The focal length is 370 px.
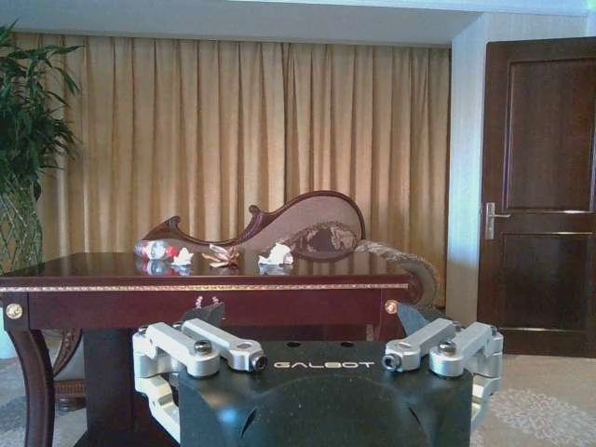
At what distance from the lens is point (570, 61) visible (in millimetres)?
2224

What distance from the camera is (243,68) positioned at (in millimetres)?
3069

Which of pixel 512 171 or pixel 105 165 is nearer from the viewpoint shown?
pixel 512 171

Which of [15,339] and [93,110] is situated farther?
[93,110]

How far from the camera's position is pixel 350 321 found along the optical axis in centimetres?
106.7

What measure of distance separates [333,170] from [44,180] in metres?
2.44

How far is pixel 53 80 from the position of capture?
9.634ft

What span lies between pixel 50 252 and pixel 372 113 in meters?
3.00

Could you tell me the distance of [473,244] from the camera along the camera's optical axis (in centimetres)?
249.8

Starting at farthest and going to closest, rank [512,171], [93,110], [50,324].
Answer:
[93,110] → [512,171] → [50,324]

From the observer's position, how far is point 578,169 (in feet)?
7.42

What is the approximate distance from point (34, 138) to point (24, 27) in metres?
1.06

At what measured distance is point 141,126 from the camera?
3035 millimetres

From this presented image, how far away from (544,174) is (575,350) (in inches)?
45.41

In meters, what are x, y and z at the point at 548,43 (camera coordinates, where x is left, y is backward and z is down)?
(-1.569, -2.230, -1.132)

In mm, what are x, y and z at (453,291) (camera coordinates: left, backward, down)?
(-1225, -2780, 505)

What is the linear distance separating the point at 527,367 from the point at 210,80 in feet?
10.15

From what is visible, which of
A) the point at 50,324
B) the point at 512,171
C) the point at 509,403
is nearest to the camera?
the point at 50,324

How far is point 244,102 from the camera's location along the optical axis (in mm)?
3088

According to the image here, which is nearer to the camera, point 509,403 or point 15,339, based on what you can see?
point 15,339

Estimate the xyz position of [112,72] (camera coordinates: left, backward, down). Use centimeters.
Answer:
(150.6, -298.7, -127.6)

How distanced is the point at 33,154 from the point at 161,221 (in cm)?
105.8

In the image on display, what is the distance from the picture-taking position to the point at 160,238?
8.297 feet
